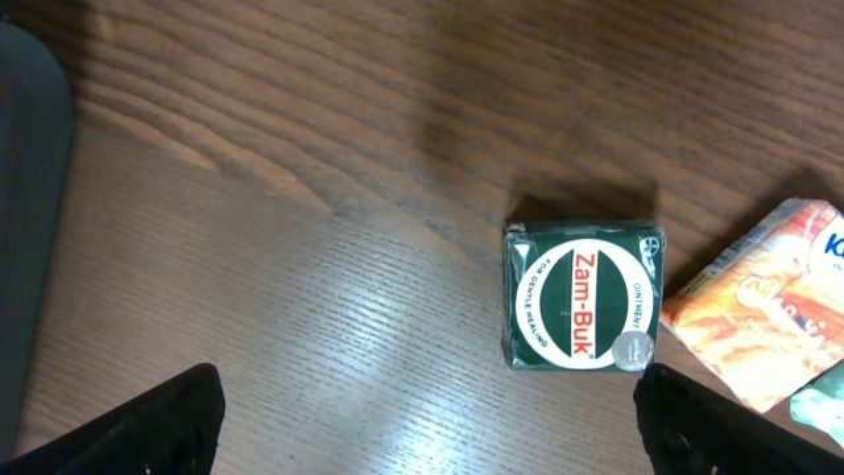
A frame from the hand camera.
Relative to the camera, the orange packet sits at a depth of 6.5 in.
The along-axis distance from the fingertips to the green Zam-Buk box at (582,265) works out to 3.1 in.
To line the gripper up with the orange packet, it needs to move 5.1 in to the right.
